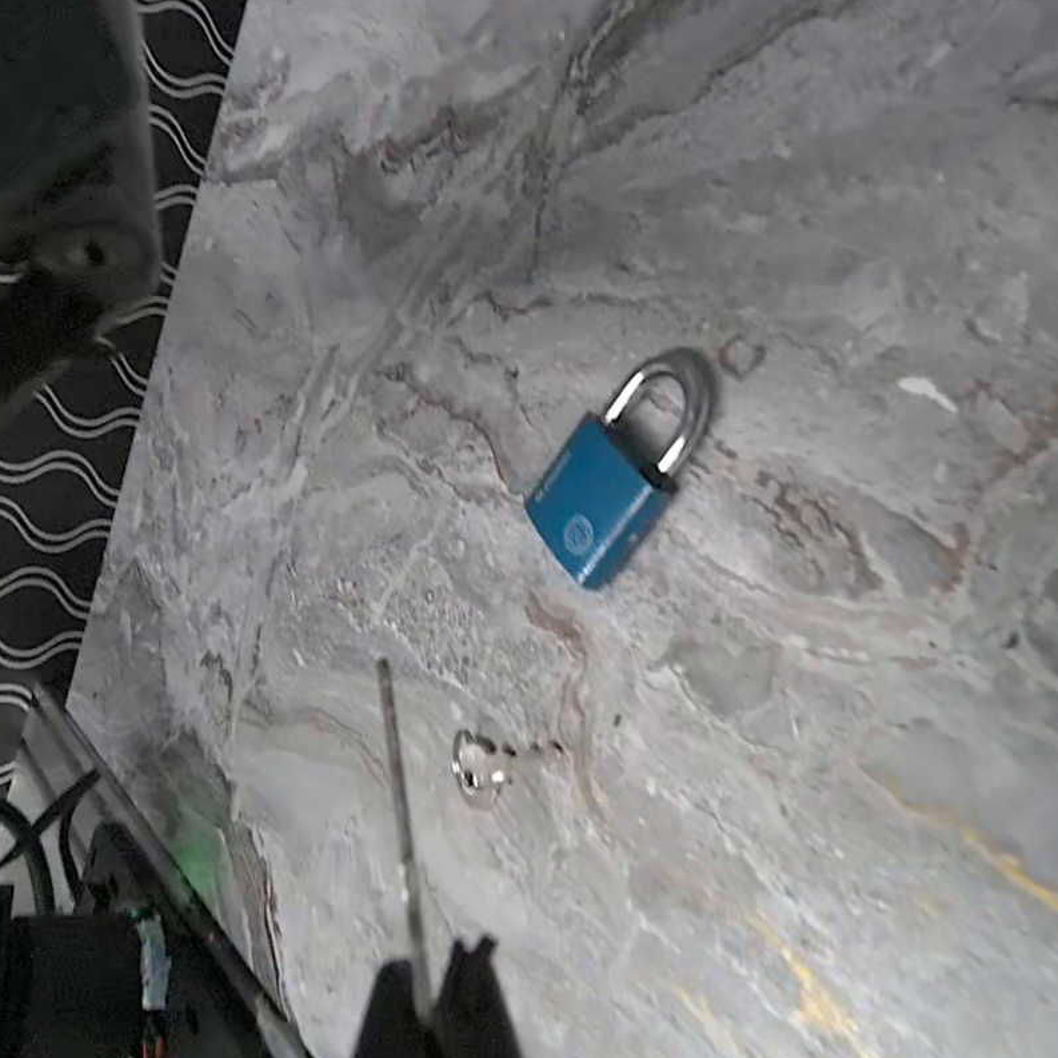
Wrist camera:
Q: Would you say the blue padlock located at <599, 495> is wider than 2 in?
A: no
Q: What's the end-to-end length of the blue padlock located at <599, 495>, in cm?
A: approx. 6.6 cm
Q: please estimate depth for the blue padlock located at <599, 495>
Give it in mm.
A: approx. 249 mm
